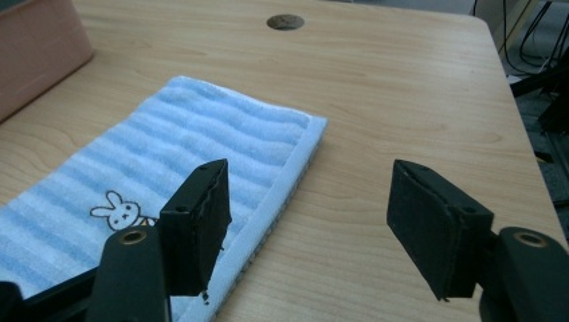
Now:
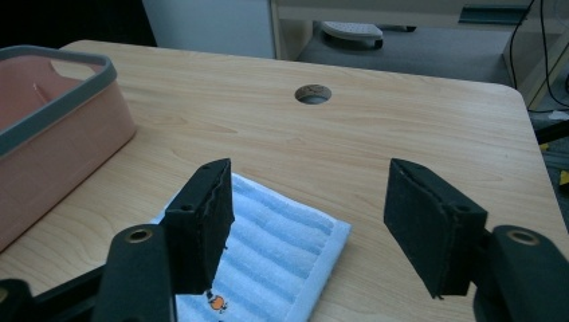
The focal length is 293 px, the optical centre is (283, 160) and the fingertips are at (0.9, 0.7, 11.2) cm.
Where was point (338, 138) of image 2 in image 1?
[312, 59]
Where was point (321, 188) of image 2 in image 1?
[295, 99]
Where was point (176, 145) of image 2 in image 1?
[140, 66]
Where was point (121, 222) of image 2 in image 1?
[82, 134]
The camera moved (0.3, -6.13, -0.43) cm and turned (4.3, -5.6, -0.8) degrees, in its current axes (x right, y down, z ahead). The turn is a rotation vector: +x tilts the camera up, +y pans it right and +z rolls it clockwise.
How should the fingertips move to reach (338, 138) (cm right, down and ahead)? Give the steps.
Same point in image 1: (312, 59)
Lens distortion: small
Without the rotation = (312, 59) rotated by (-4.3, 5.6, 0.8) degrees = (342, 82)
Disparity in y = 82 - 138 = -56 px
Pixels from centre = 82 - 160 = -78 px
Depth = (focal length * move down - pixels from centre * move ahead) / disparity = (293 * (-6.13) - (-78) * (-0.43)) / (-56) = (-1796.09 - 33.54) / (-56) = -1829.63 / (-56) = 32.7 cm
Right of the camera = (x - centre x) * depth / focal length = (338 - 283) * 32.7 / 293 = 6.1 cm
Down from the camera = (y - centre y) * depth / focal length = (138 - 160) * 32.7 / 293 = -2.5 cm
Offset = (right, down, depth) - fingertips = (6.1, -2.5, 32.7) - (0.9, 0.7, 11.2) = (5.2, -3.2, 21.5) cm
Between the fingers? no
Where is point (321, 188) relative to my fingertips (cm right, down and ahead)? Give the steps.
Same point in image 1: (295, 99)
Lens distortion: small
Without the rotation = (295, 99) rotated by (-4.3, 5.6, 0.8) degrees = (324, 122)
Disparity in y = 122 - 188 = -66 px
Pixels from centre = 122 - 160 = -38 px
Depth = (focal length * move down - pixels from centre * move ahead) / disparity = (293 * (-6.13) - (-38) * (-0.43)) / (-66) = (-1796.09 - 16.34) / (-66) = -1812.43 / (-66) = 27.5 cm
Right of the camera = (x - centre x) * depth / focal length = (321 - 283) * 27.5 / 293 = 3.6 cm
Down from the camera = (y - centre y) * depth / focal length = (188 - 160) * 27.5 / 293 = 2.6 cm
Offset = (right, down, depth) - fingertips = (3.6, 2.6, 27.5) - (0.9, 0.7, 11.2) = (2.7, 1.9, 16.3) cm
Between the fingers? no
